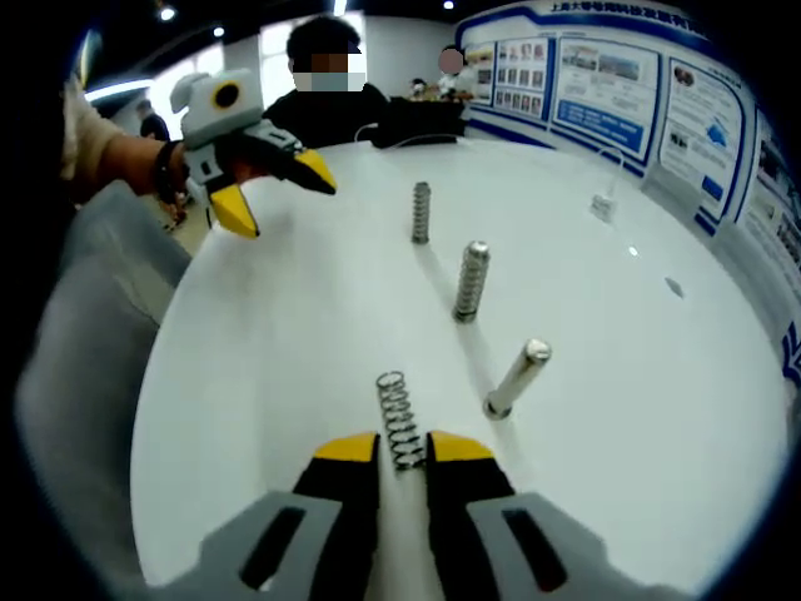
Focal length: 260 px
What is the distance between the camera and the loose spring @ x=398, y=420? 0.123 metres
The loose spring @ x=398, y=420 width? 0.016 metres
